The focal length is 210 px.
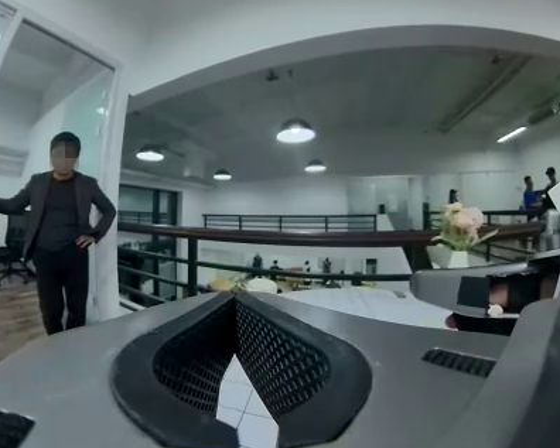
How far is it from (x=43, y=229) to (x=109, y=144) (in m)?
0.822

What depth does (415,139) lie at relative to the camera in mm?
5569

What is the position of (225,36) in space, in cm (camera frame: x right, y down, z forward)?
(-32.9, -134.7, 115.5)

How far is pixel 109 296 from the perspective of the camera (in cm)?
134.9

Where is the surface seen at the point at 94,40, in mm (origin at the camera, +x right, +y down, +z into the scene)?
(-1360, -1392, 868)

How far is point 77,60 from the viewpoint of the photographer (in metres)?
0.842

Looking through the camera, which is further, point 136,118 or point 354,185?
point 354,185

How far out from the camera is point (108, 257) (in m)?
1.325

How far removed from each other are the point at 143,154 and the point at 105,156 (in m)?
2.404

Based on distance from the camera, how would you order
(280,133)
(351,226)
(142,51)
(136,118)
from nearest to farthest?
(142,51) < (280,133) < (136,118) < (351,226)

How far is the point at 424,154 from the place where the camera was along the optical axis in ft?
18.591

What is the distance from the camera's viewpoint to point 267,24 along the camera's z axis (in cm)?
107.7

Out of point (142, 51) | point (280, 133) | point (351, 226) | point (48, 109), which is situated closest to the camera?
point (48, 109)

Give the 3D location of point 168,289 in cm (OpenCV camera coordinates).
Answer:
(-324.2, 207.6, 589.4)

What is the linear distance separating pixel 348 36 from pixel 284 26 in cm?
41.2

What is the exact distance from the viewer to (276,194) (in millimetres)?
6822

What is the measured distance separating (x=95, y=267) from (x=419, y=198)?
7760 mm

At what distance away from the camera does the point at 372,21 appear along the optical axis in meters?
0.925

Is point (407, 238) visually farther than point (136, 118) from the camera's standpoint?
No

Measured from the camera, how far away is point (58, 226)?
2.701 feet

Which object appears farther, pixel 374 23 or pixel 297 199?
pixel 297 199

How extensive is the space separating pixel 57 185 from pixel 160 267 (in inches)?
219.42

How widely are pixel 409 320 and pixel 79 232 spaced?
63.69 inches
